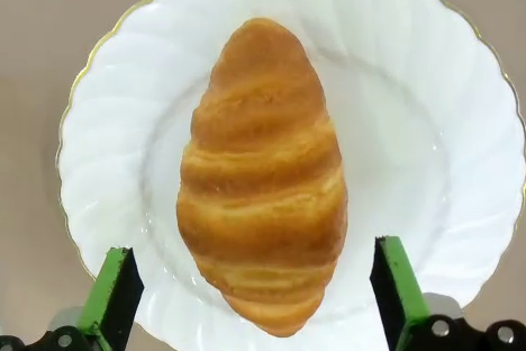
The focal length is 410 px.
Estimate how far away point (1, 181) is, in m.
0.201
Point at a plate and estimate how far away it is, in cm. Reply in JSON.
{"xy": [424, 125], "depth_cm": 15.7}
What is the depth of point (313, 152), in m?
0.138
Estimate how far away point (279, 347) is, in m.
0.213
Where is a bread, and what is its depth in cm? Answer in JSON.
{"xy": [262, 173], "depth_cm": 13.6}
